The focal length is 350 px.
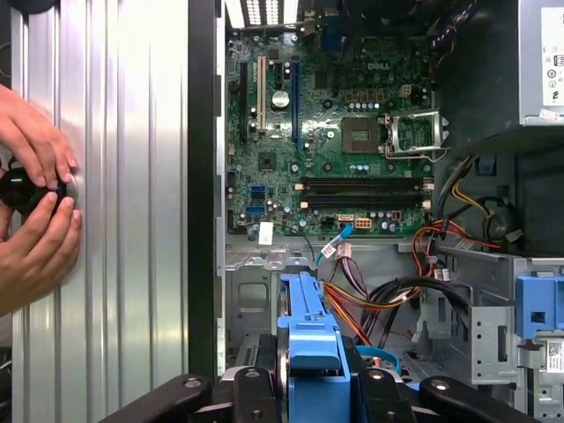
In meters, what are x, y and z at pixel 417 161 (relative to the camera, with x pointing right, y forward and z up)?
(0.161, 0.415, 0.065)

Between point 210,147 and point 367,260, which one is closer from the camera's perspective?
point 210,147

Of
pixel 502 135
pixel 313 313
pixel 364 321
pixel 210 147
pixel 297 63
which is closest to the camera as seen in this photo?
pixel 313 313

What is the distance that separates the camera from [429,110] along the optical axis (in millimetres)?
391

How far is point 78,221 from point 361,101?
1.213 feet

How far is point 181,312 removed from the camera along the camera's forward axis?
433 mm

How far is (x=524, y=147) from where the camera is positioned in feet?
1.20

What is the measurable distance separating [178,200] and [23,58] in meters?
0.26

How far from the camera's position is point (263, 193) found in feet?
1.34

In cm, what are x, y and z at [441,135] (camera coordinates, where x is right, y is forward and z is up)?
(17.8, 38.9, 9.1)

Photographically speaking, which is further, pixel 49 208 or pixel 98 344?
pixel 98 344

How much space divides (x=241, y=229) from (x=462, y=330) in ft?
0.85

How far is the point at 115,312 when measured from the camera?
1.412 ft

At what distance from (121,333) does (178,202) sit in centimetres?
17.9

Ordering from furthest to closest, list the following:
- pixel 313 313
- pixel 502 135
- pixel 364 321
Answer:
pixel 364 321 > pixel 502 135 > pixel 313 313

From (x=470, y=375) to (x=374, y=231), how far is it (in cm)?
18.3

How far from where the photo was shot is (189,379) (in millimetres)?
105

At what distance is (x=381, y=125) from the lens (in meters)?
0.41

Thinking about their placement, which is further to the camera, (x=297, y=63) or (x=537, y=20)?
(x=297, y=63)

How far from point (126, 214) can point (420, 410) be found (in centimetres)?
41.0

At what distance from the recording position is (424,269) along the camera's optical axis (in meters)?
0.40

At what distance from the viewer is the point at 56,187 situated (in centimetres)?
40.2

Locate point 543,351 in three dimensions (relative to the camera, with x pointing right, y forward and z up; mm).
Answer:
(204, 269, -105)
